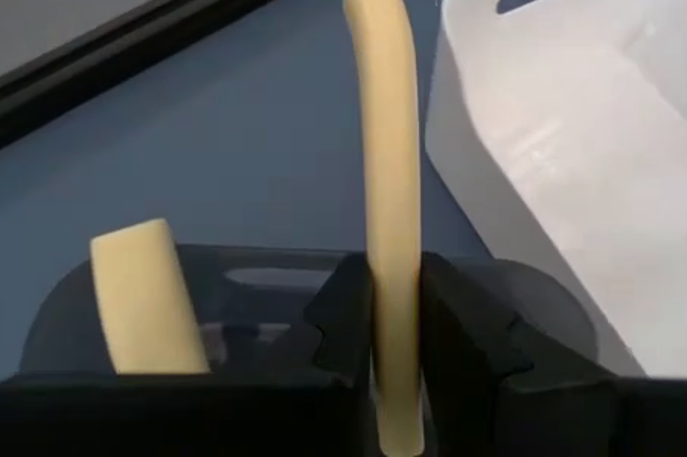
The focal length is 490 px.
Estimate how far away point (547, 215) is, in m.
0.217
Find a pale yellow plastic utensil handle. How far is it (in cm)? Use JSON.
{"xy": [148, 320], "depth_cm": 10.9}
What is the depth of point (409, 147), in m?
0.096
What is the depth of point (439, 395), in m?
0.085
